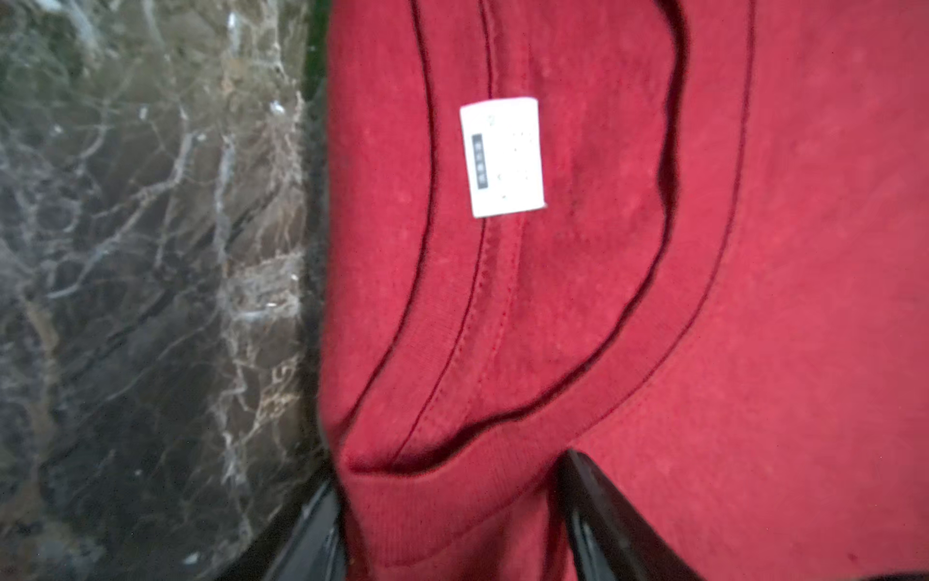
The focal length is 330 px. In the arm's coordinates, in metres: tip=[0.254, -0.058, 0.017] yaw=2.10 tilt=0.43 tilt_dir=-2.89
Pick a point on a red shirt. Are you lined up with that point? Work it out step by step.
Red shirt: at (685, 323)
Where the gripper would land: (459, 467)
Error right in the image ≈ 0.064 m
Error up in the image ≈ 0.039 m
Image right, in the arm's axes = (cos(yaw), sin(yaw)) = (cos(2.10), sin(2.10)) = (-0.505, 0.863)
Image up, in the arm's axes = (-sin(yaw), cos(yaw)) = (-0.863, -0.505)
Move = error right × image right + error up × image up = 0.064 × (-0.505, 0.863) + 0.039 × (-0.863, -0.505) = (-0.066, 0.036) m
Target = tip + move = (0.254, -0.058) + (-0.066, 0.036) = (0.188, -0.022) m
Distance to move = √((-0.066)² + 0.036²) = 0.075 m
Lined up (within 0.02 m)? 0.075 ≥ 0.02, so no
